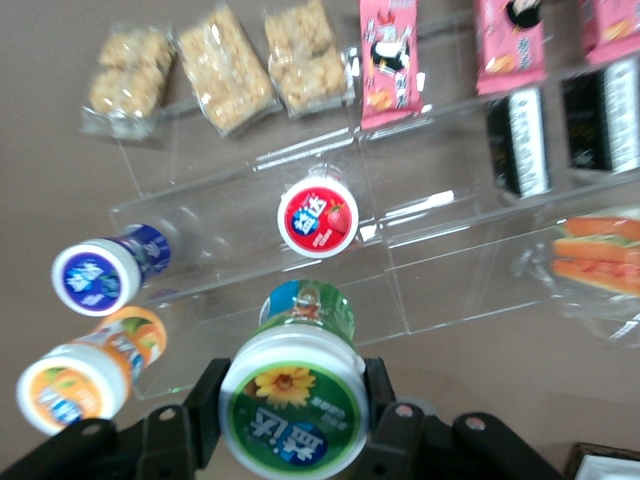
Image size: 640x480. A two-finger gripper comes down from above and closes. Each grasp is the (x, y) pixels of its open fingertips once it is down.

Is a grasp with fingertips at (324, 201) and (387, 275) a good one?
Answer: No

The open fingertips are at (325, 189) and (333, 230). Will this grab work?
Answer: No

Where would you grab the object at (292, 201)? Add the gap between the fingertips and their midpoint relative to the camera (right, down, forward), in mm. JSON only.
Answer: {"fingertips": [[270, 196], [368, 228]], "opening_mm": 76, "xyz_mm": [-4, -21, 288]}

